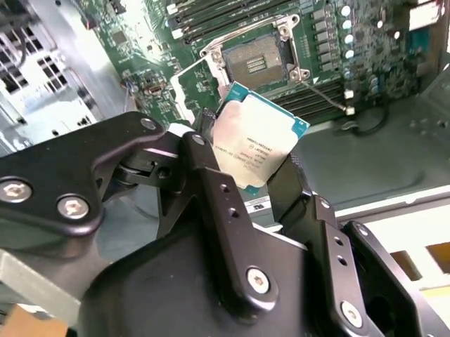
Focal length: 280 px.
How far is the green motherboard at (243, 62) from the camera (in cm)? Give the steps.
Physical size: about 31.5 cm
Edge pixels: (112, 62), (418, 62)
Size in pixels = 418 - 112 = 306 px
Depth = focal length * physical size / size in pixels = 280 * 31.5 / 306 = 28.8 cm
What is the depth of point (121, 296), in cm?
5.3
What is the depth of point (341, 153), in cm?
28.3
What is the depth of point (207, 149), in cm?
10.9
